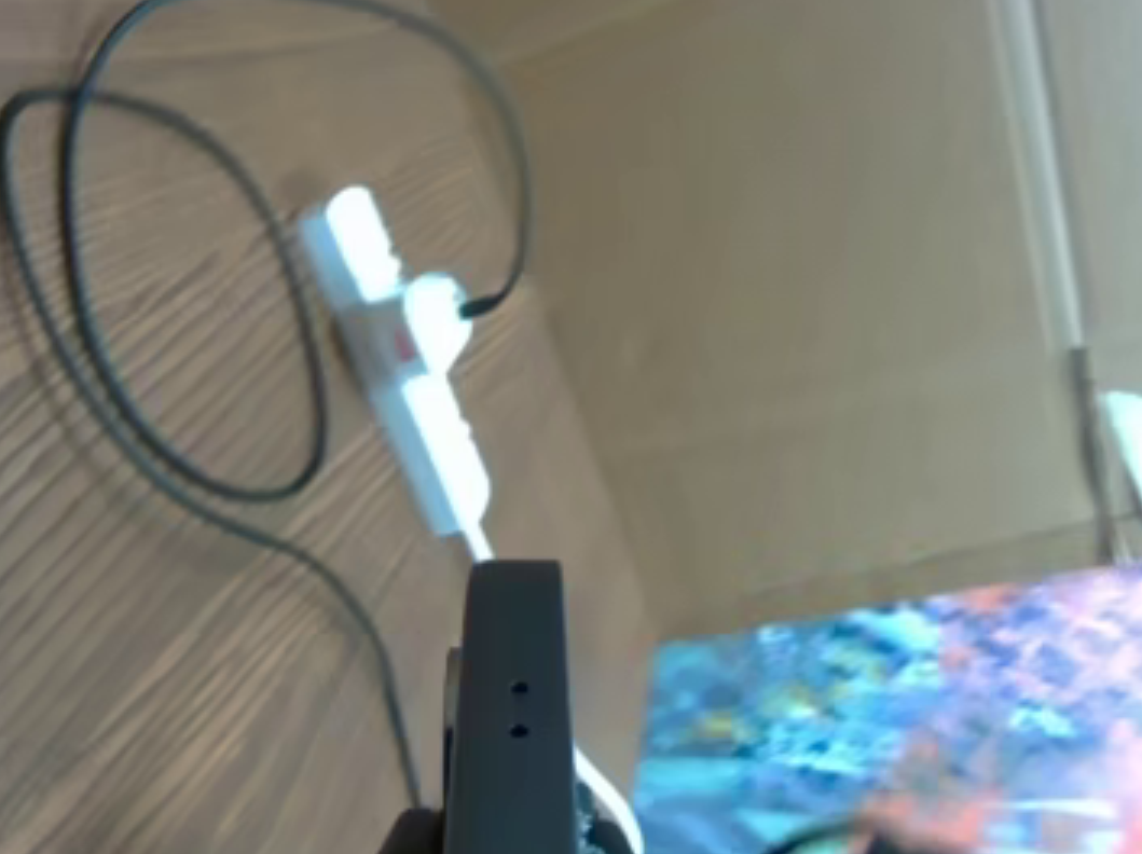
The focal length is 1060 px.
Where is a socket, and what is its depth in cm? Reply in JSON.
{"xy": [402, 380], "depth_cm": 58.7}
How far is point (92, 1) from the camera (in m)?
0.444
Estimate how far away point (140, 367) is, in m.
0.420
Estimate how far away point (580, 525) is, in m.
0.943
